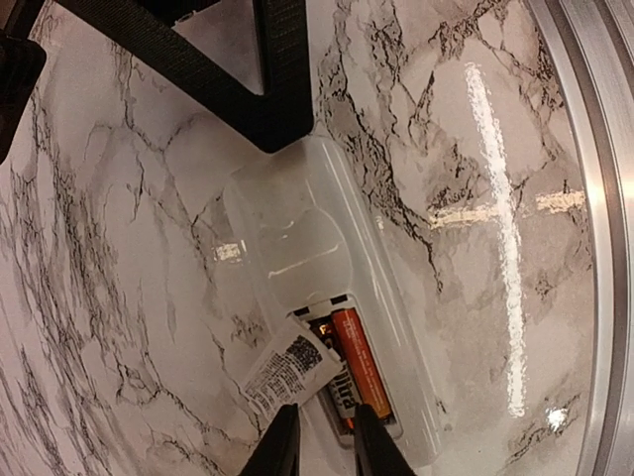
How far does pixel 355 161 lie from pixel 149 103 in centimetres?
11.2

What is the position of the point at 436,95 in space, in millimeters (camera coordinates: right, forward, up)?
(43, 114, 57)

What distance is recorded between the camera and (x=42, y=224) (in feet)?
0.577

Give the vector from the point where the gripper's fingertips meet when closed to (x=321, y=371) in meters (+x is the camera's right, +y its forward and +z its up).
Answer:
(-0.002, 0.007, 0.013)

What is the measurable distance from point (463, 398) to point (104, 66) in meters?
0.259

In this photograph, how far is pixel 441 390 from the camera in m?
0.120

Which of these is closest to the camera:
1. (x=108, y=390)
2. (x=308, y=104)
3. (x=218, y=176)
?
(x=308, y=104)

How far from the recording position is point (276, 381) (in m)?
0.117

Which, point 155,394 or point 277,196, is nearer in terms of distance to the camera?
point 277,196

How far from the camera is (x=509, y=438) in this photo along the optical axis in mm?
113

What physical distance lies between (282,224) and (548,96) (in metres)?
0.115

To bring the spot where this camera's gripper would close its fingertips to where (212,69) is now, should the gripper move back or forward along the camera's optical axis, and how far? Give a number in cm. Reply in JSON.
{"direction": "back", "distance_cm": 2.6}

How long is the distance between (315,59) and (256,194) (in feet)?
0.211

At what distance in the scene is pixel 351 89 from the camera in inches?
4.81

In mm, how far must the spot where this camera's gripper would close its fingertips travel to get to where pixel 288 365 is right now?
25

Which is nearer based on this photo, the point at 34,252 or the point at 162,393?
the point at 162,393

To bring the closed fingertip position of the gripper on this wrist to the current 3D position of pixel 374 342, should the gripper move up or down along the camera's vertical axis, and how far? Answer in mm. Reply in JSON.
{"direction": "up", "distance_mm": 22}

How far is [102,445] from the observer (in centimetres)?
17.6

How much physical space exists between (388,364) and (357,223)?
4.7cm

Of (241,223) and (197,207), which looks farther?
(197,207)

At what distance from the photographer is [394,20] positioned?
116 mm

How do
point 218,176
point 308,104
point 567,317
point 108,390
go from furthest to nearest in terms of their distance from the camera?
point 108,390, point 218,176, point 567,317, point 308,104

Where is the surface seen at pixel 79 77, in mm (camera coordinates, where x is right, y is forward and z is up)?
(-161, 162, 111)

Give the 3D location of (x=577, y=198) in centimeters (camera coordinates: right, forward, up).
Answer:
(9.8, 10.3, 1.8)

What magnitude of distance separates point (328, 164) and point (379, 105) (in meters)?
0.035

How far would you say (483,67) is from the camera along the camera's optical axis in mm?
109

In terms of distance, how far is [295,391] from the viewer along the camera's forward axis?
0.362 ft
